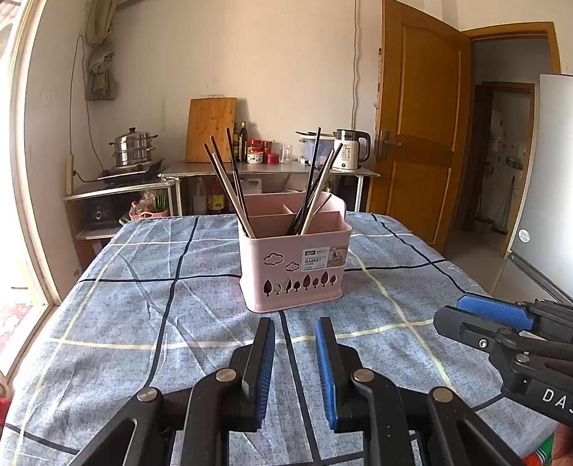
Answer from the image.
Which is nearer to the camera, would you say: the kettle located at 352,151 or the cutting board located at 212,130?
the kettle
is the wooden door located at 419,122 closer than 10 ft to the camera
yes
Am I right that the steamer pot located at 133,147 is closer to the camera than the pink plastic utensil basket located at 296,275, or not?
no
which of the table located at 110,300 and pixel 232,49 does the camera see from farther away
pixel 232,49
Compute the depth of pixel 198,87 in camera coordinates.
4.8 ft
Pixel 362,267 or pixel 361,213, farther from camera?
pixel 361,213
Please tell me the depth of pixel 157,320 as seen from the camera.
1.0 ft
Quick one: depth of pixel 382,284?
1.3 ft
